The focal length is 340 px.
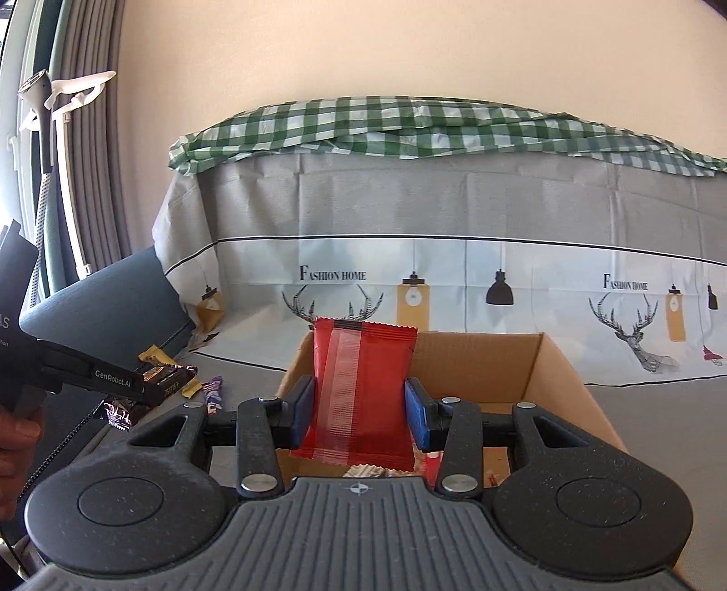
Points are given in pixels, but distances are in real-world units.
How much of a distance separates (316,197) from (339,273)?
154 millimetres

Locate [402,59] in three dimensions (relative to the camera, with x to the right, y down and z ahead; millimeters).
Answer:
(97, -563, 628)

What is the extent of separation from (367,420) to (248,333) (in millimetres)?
531

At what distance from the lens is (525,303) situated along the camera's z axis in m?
0.601

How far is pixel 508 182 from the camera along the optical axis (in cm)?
57.7

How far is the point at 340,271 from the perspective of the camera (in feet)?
2.137

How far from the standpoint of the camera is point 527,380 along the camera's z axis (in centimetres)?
38.4

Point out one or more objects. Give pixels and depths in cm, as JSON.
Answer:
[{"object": "green checked cloth", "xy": [409, 127], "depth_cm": 56.9}, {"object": "red snack packet", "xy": [363, 387], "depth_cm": 12.5}]

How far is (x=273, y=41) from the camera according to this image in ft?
2.130

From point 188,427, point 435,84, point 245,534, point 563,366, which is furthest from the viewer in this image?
point 435,84

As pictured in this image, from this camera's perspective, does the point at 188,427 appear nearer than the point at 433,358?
Yes

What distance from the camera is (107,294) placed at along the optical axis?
1.401 feet

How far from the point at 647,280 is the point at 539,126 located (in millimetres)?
403

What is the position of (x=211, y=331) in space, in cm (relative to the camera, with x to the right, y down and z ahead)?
(-29.9, 5.4, 63.8)

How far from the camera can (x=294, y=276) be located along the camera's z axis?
64.6 cm

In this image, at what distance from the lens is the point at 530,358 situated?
0.370m

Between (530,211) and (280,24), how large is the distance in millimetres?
756

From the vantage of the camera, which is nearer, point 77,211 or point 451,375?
point 451,375
